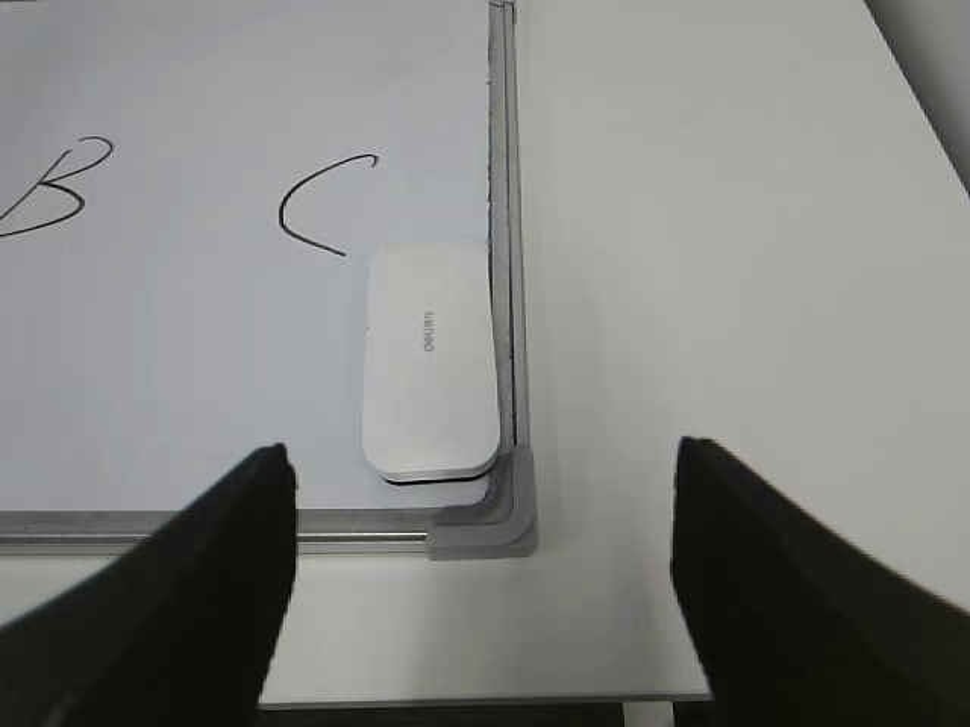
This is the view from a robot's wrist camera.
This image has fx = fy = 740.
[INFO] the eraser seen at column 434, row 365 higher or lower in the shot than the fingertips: higher
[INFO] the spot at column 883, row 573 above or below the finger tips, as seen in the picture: below
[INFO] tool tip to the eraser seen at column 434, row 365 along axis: 9 inches
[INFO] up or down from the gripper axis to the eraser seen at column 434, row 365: down
